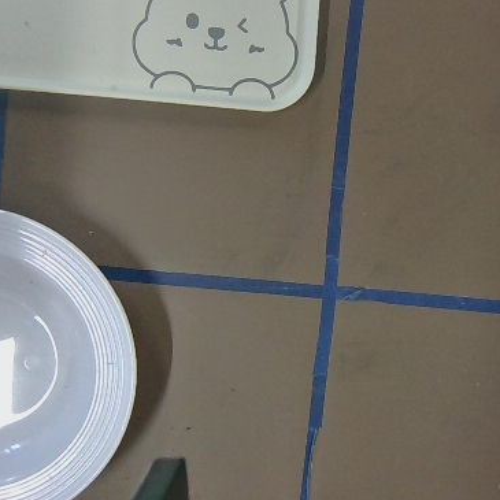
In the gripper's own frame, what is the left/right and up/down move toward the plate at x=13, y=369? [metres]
It's 0.241 metres to the left and 0.068 metres down in the gripper's frame.
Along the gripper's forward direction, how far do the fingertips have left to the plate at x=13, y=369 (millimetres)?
Around 290 millimetres to go.
